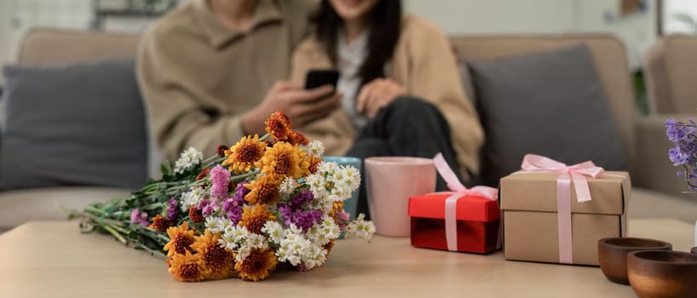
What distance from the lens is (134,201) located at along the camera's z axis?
951mm

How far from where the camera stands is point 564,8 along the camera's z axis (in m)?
4.83

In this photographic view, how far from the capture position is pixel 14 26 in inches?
174

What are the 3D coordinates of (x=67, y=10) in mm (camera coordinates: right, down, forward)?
(-1834, -905, 4504)

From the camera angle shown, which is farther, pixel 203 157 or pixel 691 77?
pixel 691 77

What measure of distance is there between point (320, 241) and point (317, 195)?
5cm

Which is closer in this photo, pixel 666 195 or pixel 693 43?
pixel 666 195

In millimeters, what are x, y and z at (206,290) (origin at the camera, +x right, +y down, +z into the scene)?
(-139, 139, 678)

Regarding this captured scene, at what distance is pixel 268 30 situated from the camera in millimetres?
2035

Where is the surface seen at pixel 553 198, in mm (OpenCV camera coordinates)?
(235, 57, 791)

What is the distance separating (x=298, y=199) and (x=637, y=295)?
1.13 feet

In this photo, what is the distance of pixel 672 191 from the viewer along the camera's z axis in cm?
186

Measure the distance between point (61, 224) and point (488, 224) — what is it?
0.74 metres

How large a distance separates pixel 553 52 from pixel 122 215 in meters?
1.53

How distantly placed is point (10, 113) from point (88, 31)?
0.38 m

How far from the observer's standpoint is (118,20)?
4.55m

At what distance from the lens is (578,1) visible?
477cm

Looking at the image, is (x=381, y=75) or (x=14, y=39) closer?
(x=381, y=75)

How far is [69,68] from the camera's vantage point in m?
2.02

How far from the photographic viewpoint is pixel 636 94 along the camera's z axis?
3146 millimetres

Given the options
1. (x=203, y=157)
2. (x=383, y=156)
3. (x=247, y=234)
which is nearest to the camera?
(x=247, y=234)

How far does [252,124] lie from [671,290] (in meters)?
1.25

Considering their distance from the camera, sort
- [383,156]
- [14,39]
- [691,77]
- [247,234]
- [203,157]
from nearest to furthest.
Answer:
[247,234] < [203,157] < [383,156] < [691,77] < [14,39]
